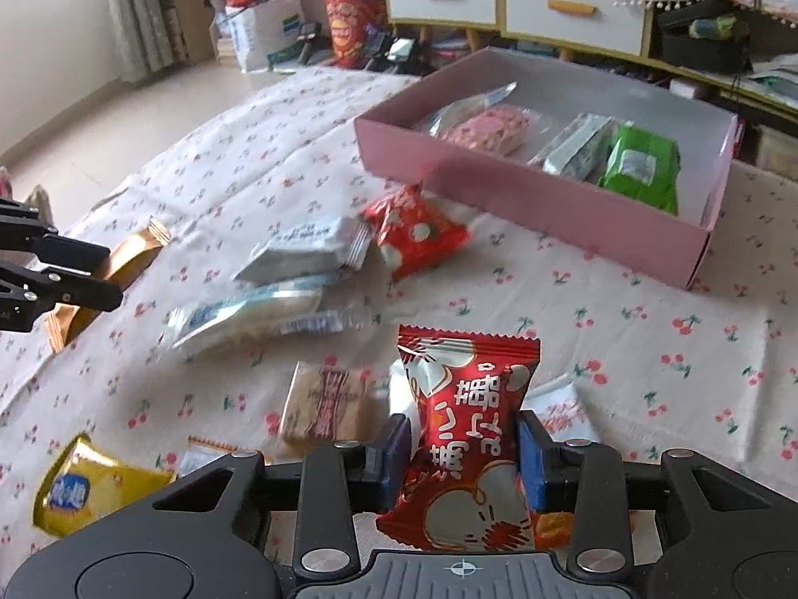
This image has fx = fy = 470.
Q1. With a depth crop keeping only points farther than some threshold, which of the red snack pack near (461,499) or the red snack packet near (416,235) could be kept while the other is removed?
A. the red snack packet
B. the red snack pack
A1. A

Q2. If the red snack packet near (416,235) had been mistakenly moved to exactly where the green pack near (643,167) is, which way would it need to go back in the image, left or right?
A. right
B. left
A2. B

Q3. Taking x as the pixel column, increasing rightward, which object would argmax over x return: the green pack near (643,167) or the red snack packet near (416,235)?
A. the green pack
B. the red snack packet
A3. A

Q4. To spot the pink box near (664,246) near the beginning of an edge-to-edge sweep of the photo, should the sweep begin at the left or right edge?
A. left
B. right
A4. B

